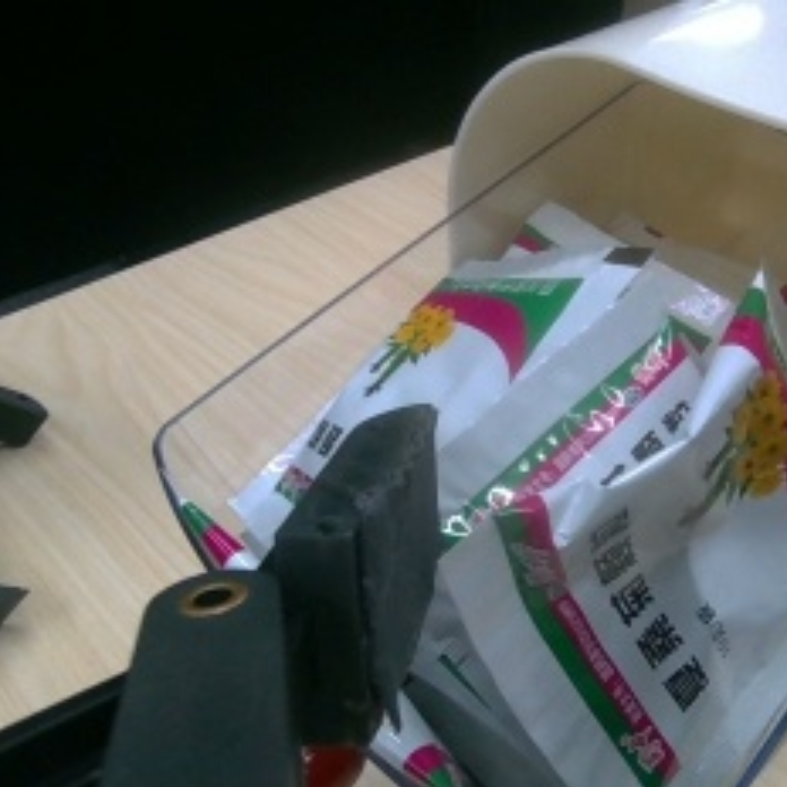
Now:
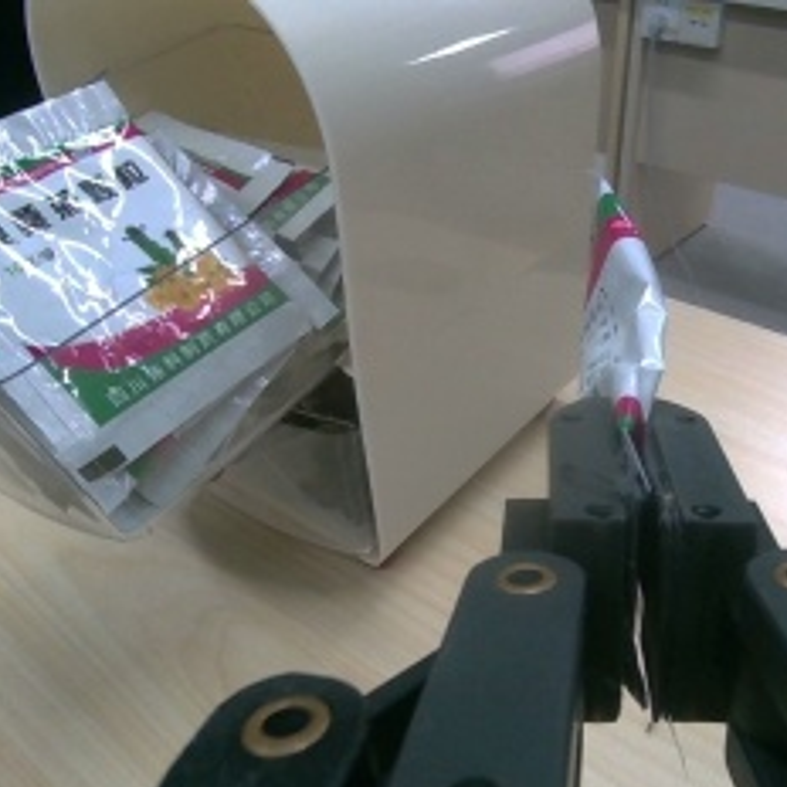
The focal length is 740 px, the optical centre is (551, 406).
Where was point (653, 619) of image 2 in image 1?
on the gripper
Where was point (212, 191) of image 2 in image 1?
hidden
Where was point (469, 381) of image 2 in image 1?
out of view
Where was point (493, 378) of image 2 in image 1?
out of view
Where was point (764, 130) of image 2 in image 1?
out of view
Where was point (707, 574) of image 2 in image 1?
on the gripper
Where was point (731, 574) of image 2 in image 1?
on the gripper
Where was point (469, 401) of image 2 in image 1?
out of view
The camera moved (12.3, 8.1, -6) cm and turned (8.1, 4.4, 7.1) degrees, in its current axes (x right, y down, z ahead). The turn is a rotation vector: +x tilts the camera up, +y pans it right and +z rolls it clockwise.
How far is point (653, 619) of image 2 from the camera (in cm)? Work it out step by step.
Match in image 1: it moves with the camera, so can't triangulate
Depth by eye ≈ 8.1 cm
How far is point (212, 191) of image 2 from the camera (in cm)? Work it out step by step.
Match in image 1: hidden, so can't triangulate
Depth by eye ≈ 20.5 cm
